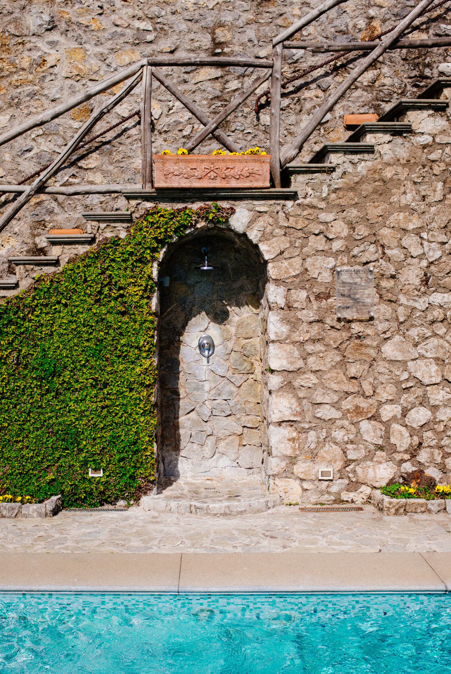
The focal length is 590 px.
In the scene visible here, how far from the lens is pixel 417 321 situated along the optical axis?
6.60m

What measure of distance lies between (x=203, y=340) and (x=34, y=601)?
3794 millimetres

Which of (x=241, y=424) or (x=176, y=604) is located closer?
(x=176, y=604)

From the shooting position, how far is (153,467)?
21.3 feet

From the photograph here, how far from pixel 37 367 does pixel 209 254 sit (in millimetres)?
2532

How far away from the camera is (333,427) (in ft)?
21.5

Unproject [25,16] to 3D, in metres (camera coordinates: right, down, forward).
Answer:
(-2.97, -4.78, 8.71)

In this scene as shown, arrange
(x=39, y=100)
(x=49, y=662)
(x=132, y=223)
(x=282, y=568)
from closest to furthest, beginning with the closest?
(x=49, y=662), (x=282, y=568), (x=132, y=223), (x=39, y=100)

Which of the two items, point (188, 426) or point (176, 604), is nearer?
point (176, 604)

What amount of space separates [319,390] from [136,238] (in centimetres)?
265

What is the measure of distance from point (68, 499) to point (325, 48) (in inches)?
231

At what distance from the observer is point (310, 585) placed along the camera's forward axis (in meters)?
4.35

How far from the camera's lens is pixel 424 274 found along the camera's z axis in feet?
21.7

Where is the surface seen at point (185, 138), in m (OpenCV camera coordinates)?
(-0.59, -2.91, 8.56)

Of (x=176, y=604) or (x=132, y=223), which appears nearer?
(x=176, y=604)

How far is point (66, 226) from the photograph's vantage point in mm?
8539

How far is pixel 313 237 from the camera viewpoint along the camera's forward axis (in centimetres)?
660

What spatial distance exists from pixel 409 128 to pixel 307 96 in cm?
255

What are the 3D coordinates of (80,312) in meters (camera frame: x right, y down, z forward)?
(-1.58, -0.27, 6.42)

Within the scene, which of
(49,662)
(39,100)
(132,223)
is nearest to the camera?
(49,662)

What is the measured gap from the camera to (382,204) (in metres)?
6.60

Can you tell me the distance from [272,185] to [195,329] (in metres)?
2.02

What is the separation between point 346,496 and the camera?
6539mm
